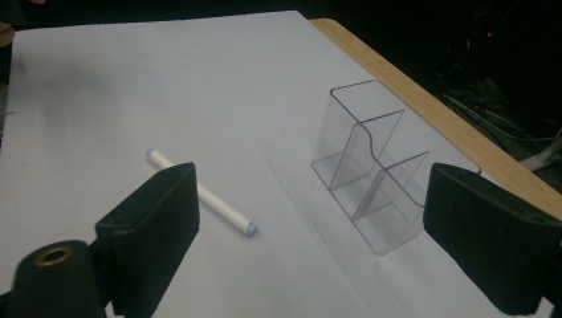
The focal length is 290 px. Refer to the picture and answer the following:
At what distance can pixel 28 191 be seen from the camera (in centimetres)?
26.6

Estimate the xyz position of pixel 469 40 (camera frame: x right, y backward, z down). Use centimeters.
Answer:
(113.9, -172.0, -71.3)

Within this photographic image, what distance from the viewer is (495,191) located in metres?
0.07

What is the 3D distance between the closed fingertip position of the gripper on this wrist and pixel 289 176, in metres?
0.21

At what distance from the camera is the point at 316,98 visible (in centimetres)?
43.1

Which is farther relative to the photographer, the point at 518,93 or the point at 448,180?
the point at 518,93

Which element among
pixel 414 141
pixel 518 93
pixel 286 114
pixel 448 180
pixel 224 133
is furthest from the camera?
pixel 518 93

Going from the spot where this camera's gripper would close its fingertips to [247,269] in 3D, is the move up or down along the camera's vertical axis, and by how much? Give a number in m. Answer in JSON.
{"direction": "down", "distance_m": 0.088}

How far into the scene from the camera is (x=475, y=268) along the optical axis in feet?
0.24

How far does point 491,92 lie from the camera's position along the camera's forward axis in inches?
76.04

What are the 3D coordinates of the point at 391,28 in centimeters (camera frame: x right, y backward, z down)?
(57.0, -147.1, -66.9)

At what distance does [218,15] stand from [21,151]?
0.46m

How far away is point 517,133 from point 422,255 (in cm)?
190.5

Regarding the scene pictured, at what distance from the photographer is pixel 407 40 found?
5.072 feet

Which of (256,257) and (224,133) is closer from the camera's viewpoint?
(256,257)

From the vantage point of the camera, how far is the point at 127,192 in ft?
0.92

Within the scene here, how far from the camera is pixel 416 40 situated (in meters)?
1.56

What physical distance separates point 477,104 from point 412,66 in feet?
1.78

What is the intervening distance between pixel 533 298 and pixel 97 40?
0.57m

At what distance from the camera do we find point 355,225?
290 mm

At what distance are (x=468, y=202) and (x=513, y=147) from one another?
6.405 ft

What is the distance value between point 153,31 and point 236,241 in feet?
1.40

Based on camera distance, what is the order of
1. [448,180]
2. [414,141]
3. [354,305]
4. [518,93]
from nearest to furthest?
[448,180] < [354,305] < [414,141] < [518,93]

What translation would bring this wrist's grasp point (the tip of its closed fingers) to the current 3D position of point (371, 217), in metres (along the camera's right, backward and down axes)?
(0.074, -0.150, 0.047)

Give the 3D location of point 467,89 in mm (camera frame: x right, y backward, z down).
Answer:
(1265, -1939, -470)

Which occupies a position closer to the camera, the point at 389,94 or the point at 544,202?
the point at 389,94

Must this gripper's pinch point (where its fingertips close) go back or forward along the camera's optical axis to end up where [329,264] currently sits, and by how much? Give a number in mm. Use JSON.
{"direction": "forward", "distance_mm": 146}
